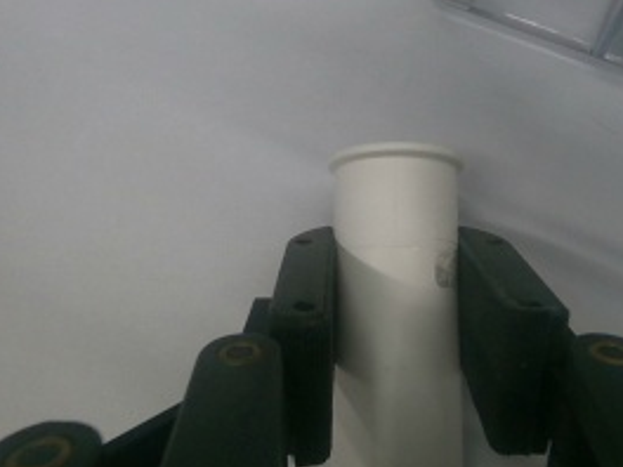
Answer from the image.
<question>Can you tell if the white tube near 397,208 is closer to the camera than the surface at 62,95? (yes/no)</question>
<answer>yes</answer>
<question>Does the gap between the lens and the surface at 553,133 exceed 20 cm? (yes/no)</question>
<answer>no</answer>
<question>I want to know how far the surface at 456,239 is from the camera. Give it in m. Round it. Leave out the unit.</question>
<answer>0.08</answer>
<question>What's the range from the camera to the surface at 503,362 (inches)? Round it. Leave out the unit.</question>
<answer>3</answer>
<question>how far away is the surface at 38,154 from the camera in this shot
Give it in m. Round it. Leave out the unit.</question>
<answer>0.14</answer>
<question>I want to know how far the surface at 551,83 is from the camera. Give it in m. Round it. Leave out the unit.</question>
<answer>0.11</answer>
